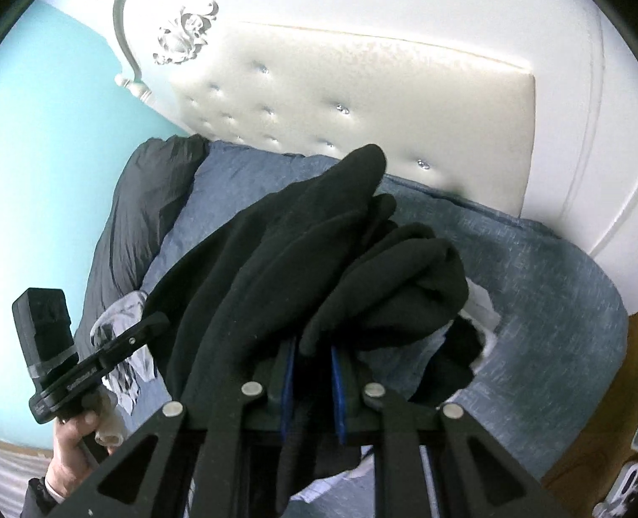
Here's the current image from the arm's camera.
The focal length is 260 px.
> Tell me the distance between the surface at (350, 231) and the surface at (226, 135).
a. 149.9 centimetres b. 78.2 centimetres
b
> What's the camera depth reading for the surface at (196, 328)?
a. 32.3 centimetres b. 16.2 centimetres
b
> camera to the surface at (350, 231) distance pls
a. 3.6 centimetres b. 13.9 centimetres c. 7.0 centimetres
b
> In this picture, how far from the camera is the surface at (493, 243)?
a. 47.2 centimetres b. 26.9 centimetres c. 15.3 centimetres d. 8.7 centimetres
b
